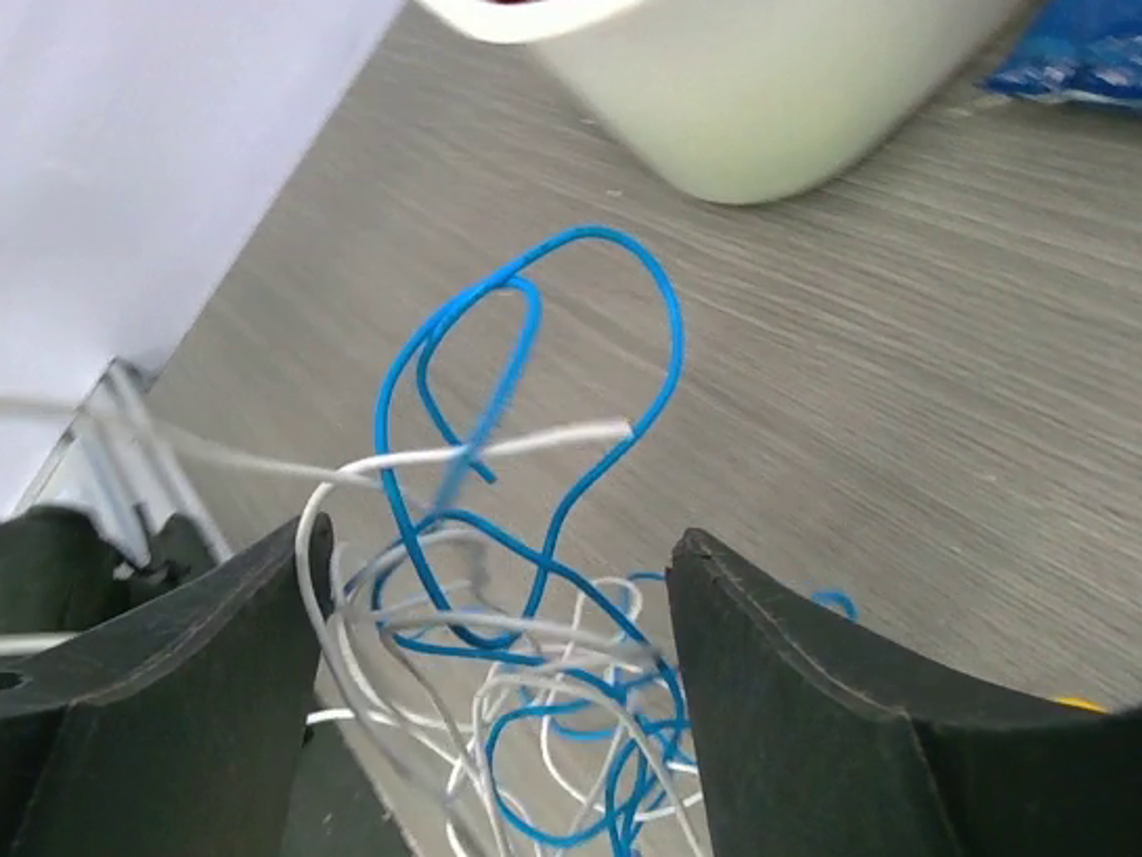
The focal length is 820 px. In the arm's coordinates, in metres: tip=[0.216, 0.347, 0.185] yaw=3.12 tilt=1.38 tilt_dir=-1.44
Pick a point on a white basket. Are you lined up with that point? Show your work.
White basket: at (761, 91)
Where the gripper would land if lowered straight down: (807, 682)
Error right in the picture: about 0.039 m, after correcting for the viewing angle (in raw pixels, the point is left of the landing spot)
Error up in the picture: about 0.176 m
Picture right, in the arm's axes = (cos(yaw), sin(yaw)) = (cos(3.12), sin(3.12)) = (-1.000, 0.022)
Picture up, in the arm's axes = (-sin(yaw), cos(yaw)) = (-0.022, -1.000)
Move = error right * picture right + error up * picture up = 0.039 * (-1.000, 0.022) + 0.176 * (-0.022, -1.000) = (-0.043, -0.175) m
Goal = tip + move = (0.216, 0.347) + (-0.043, -0.175) = (0.173, 0.172) m
Distance to move = sqrt((-0.043)^2 + (-0.175)^2) = 0.180 m
Lined up (within 0.02 m)? 0.180 >= 0.02, so no
